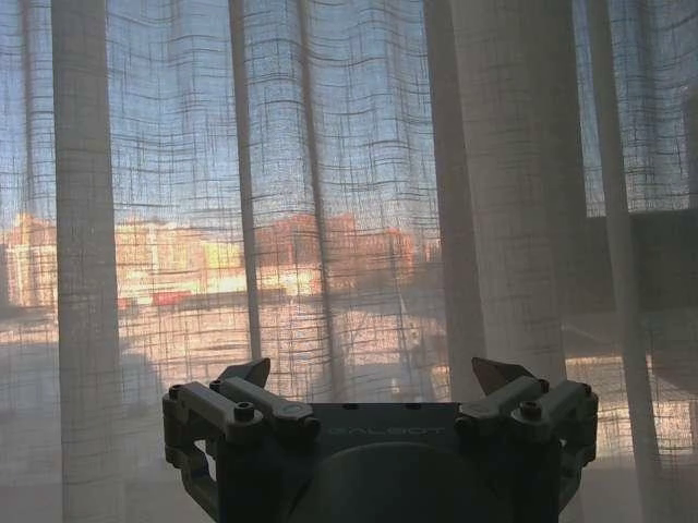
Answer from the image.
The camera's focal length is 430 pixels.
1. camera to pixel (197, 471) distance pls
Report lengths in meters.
0.155
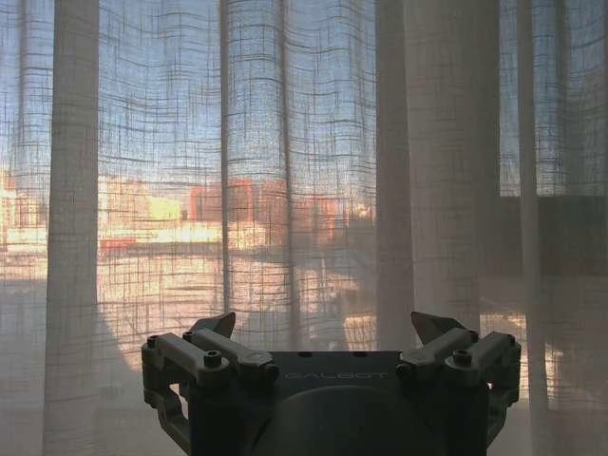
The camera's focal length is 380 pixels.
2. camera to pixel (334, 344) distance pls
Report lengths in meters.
0.452
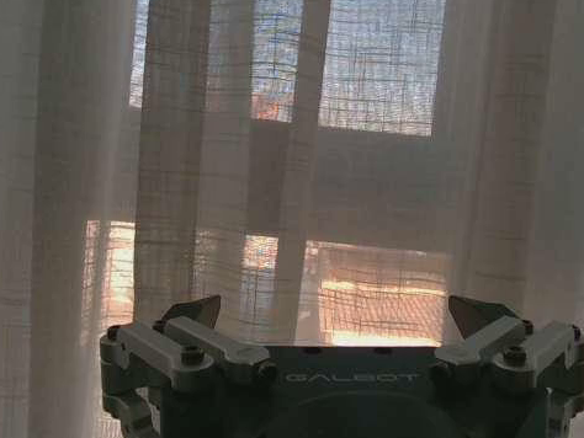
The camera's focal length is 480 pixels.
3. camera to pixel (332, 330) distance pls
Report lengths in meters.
0.446
